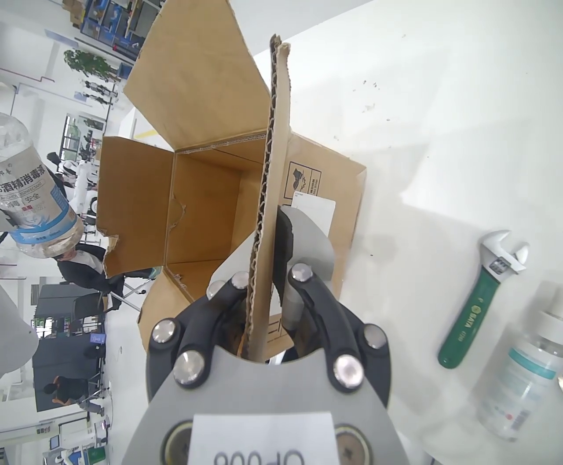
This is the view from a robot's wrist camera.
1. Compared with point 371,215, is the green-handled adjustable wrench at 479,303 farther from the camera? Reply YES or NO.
NO
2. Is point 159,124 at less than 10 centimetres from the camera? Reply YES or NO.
NO
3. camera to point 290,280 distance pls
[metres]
0.084 metres
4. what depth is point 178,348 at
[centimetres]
6.6 centimetres
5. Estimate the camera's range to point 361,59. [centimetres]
32.6 centimetres
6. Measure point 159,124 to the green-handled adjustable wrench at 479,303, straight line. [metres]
0.405 metres
